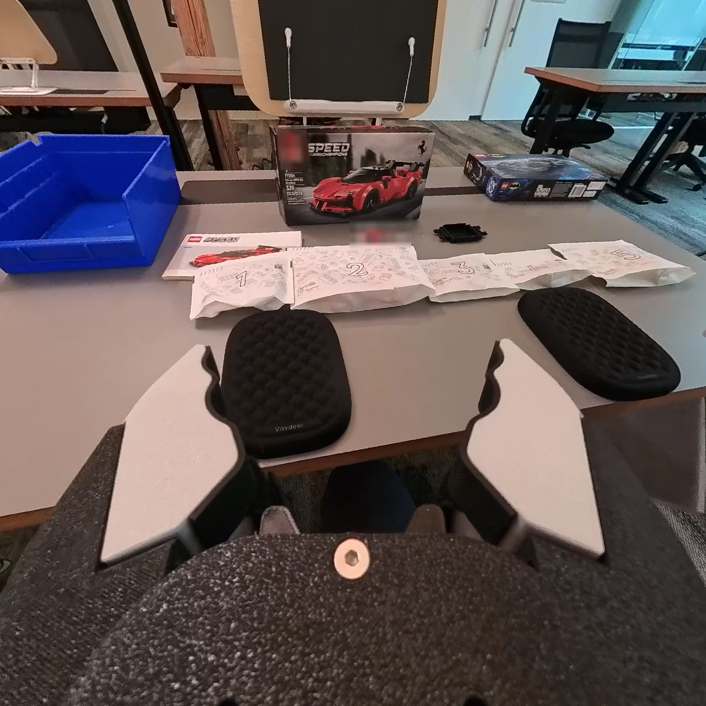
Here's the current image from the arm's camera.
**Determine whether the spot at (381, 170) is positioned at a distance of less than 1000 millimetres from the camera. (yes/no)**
Yes.

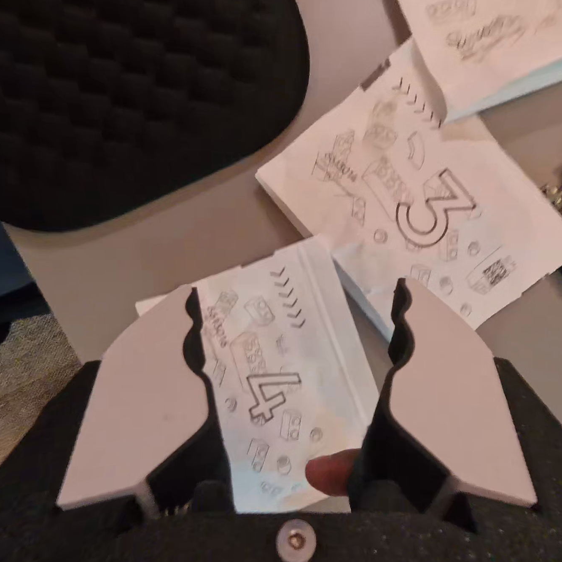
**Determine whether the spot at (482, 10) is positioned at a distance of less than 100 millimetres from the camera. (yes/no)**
No.

